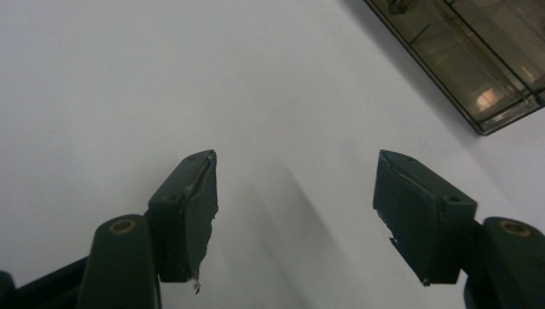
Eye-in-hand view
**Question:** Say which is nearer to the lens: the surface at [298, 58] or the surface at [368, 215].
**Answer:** the surface at [368, 215]

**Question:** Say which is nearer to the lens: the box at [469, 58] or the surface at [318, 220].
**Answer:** the surface at [318, 220]

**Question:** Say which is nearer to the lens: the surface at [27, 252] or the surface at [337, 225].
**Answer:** the surface at [27, 252]

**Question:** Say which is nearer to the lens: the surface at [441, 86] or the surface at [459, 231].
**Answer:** the surface at [459, 231]

